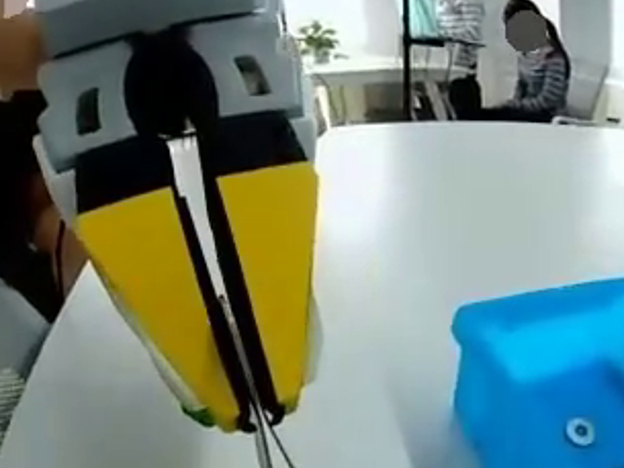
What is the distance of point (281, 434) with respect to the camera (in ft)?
0.596

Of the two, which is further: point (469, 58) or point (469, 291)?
point (469, 58)

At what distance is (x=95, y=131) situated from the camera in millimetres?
101

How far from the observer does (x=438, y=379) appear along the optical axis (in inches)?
8.08

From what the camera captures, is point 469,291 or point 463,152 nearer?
point 469,291

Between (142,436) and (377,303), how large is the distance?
162 mm

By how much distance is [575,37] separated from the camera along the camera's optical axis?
323.1cm

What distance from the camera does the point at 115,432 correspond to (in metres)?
0.186

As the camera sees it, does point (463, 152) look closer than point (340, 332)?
No

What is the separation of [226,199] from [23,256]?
92.9 cm

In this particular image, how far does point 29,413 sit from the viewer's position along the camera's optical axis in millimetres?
197

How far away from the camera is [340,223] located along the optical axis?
1.266ft

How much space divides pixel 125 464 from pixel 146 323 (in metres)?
0.146

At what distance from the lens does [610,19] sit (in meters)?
3.180

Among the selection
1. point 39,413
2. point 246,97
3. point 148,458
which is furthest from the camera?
point 39,413

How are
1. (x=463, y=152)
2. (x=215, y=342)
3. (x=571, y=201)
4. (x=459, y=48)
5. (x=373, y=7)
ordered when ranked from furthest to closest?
(x=373, y=7), (x=459, y=48), (x=463, y=152), (x=571, y=201), (x=215, y=342)

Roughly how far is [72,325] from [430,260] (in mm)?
270

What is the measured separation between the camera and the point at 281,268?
0.255 feet

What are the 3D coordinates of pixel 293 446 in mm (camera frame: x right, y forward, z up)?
(-8, 174, -93)

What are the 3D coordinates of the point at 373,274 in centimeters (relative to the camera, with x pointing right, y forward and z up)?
(4.3, 30.2, -2.8)

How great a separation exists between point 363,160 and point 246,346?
511 mm

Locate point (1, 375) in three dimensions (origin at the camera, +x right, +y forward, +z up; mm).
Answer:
(-215, 230, -86)

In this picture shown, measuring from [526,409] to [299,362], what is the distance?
3.71 inches
